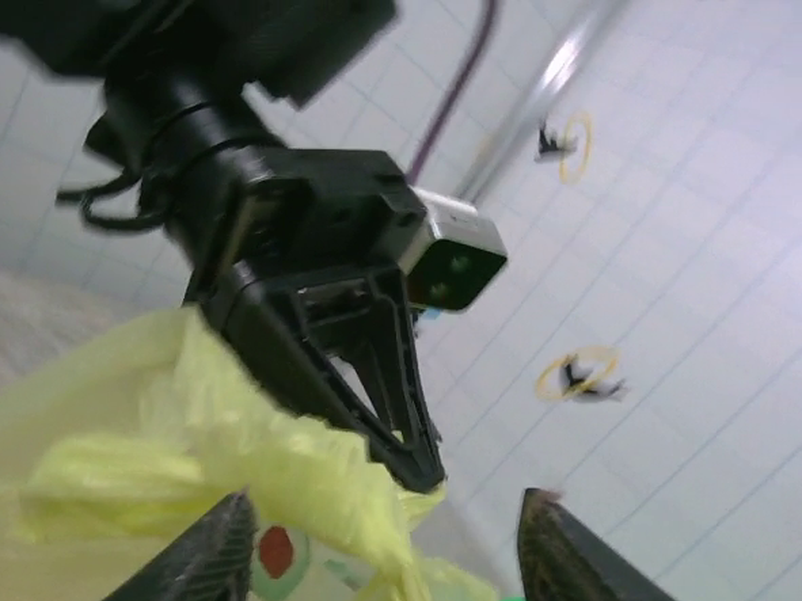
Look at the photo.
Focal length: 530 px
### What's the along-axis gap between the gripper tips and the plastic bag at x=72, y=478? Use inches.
Approx. 1.2 inches.

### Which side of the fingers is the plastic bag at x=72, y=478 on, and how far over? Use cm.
7.7 centimetres to the left.

